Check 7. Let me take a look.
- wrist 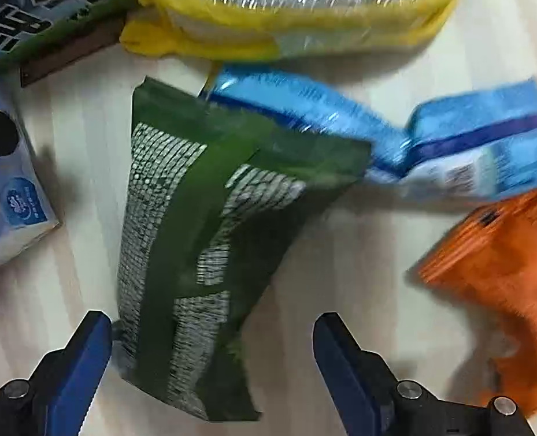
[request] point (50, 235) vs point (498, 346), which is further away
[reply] point (50, 235)
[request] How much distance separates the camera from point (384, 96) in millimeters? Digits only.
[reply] 126
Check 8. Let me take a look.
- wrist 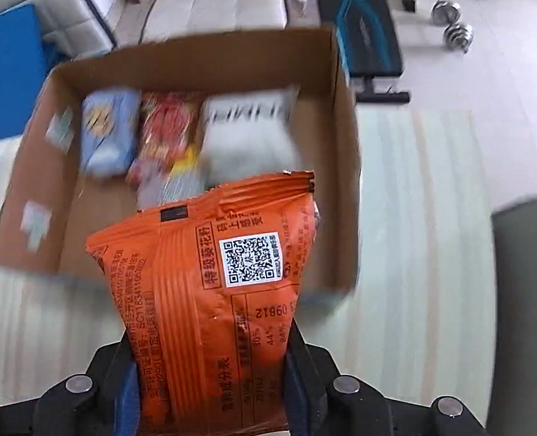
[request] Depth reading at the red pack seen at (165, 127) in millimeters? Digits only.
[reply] 374
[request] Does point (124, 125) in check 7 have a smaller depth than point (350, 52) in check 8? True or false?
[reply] true
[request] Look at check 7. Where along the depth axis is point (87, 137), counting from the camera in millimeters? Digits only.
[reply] 150
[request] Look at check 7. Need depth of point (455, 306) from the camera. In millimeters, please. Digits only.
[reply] 130
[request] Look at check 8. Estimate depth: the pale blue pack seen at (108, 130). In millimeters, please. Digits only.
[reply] 367
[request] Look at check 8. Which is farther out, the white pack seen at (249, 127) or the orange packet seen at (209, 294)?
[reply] white pack
